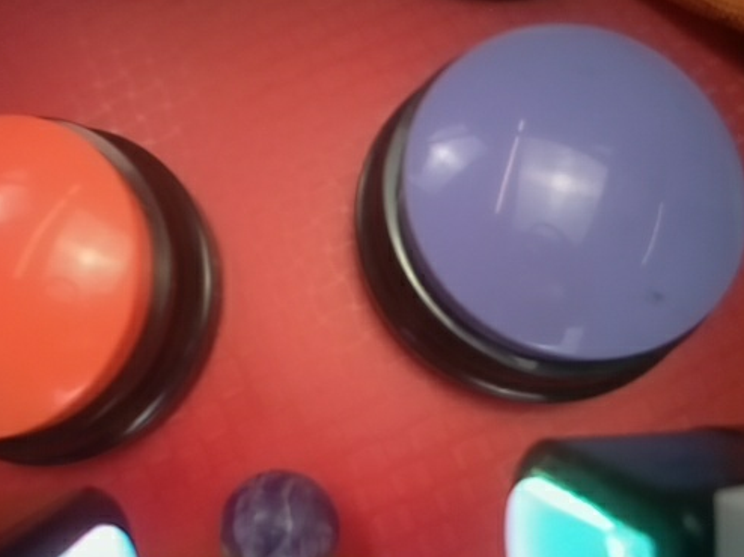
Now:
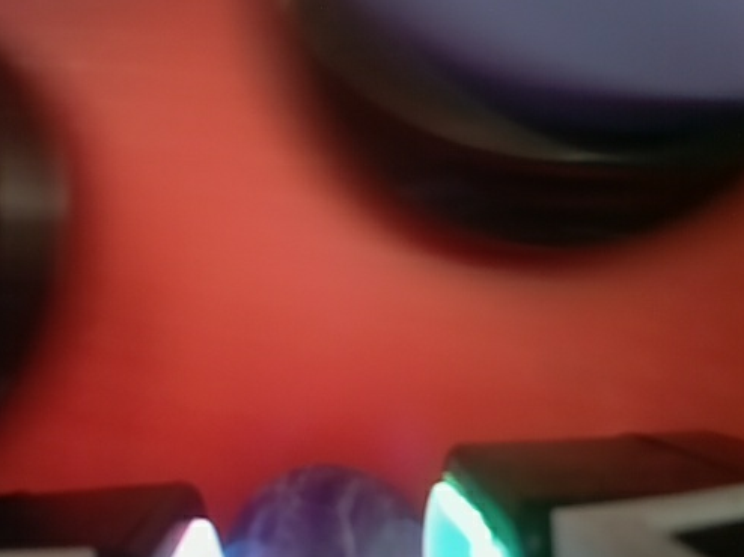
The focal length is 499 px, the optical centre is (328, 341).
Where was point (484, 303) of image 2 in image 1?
[463, 427]
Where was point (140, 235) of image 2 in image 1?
[260, 340]
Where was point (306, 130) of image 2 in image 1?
[377, 301]
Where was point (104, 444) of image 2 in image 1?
[205, 469]
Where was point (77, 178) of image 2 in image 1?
[225, 294]
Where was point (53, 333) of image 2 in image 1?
[186, 389]
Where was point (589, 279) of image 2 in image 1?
[526, 425]
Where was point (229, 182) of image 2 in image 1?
[323, 321]
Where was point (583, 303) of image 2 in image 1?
[520, 439]
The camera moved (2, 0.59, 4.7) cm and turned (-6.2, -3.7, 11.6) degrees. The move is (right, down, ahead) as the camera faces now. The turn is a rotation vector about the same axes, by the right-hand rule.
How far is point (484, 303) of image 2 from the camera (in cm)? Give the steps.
Match in image 1: (463, 427)
Lens distortion: small
Without the rotation = (463, 427) rotated by (6.2, 3.7, -11.6) degrees = (506, 341)
Shift in y = 341 - 303 = 38 px
Pixels from centre = 341 - 341 = 0 px
Depth = (focal length * move down - pixels from centre * move ahead) / shift = (499 * 0.59 - 0 * 4.7) / 38 = (294.41 - 0) / 38 = 294.41 / 38 = 7.7 cm
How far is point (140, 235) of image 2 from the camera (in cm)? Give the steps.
Match in image 1: (260, 340)
Lens distortion: small
Without the rotation = (260, 340) rotated by (6.2, 3.7, -11.6) degrees = (288, 297)
Shift in x = 288 - 140 = 148 px
Pixels from centre = 288 - 328 = -40 px
Depth = (focal length * move right - pixels from centre * move ahead) / shift = (499 * 2 - (-40) * 4.7) / 148 = (998 - (-188)) / 148 = 1186 / 148 = 8.0 cm
